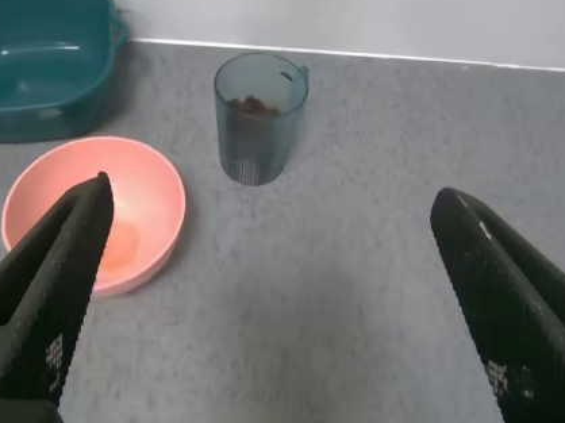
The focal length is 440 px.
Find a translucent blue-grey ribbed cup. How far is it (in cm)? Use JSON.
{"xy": [260, 83], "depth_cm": 42.8}
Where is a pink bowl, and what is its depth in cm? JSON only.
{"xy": [143, 173], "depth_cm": 40.8}
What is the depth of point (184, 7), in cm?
53.7
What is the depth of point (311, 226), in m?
0.439
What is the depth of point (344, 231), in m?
0.436
